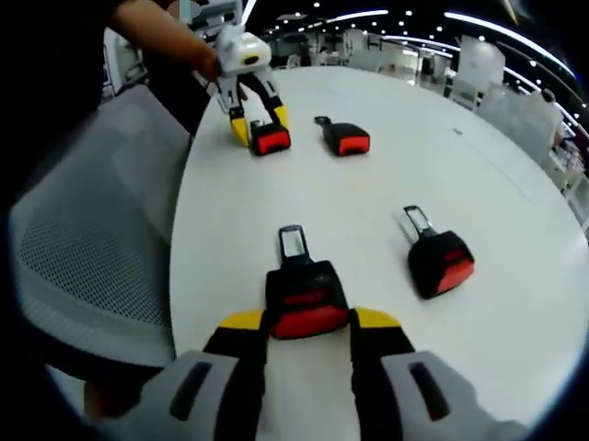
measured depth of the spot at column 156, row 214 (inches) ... 7.7
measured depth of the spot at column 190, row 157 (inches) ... 11.3
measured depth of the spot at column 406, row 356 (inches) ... 2.0
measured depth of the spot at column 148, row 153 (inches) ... 8.4
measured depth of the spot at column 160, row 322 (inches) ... 4.7
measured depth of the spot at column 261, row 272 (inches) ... 5.7
